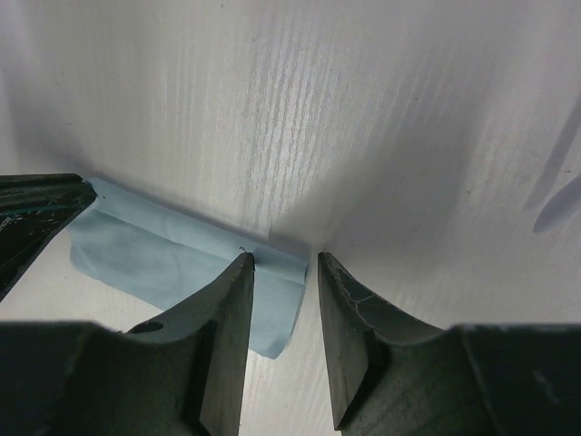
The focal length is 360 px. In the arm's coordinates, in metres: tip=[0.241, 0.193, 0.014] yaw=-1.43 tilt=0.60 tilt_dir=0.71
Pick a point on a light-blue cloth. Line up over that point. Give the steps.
Light-blue cloth: pixel (156, 253)
Where the gripper would land: (291, 252)
Gap right in the image ≈ -0.075 m
Gap up in the image ≈ -0.016 m
Image right, in the arm's axes = (cos(yaw), sin(yaw)) = (cos(-1.43), sin(-1.43)) = (0.140, -0.990)
Image up, in the arm's axes = (-sin(yaw), cos(yaw)) = (0.990, 0.140)
Move = gap right * image right + gap up * image up = -0.075 * (0.140, -0.990) + (-0.016) * (0.990, 0.140) = (-0.026, 0.072) m
New position = tip + move = (0.241, 0.193) + (-0.026, 0.072) = (0.215, 0.265) m
Length of the move = sqrt((-0.026)^2 + 0.072^2) = 0.077 m
Lined up before the move (within 0.02 m)? 0.077 >= 0.02, so no
